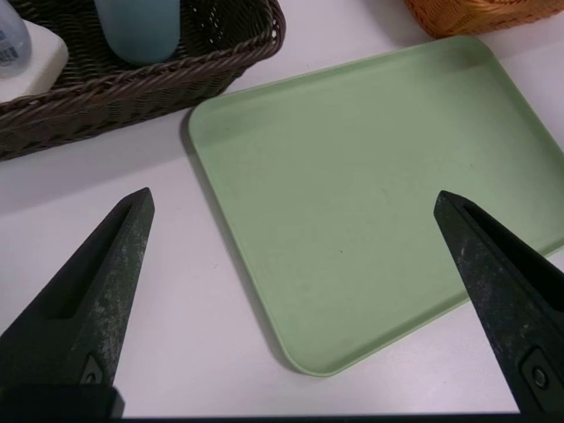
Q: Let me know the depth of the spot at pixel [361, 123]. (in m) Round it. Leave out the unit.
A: 0.40
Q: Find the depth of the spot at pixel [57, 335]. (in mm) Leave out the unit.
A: 67
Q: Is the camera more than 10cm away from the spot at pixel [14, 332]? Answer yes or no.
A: no
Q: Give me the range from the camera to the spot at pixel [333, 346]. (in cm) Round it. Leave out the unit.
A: 31
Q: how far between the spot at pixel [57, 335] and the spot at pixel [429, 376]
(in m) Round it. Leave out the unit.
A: 0.33
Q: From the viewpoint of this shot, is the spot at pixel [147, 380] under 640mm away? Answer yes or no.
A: yes
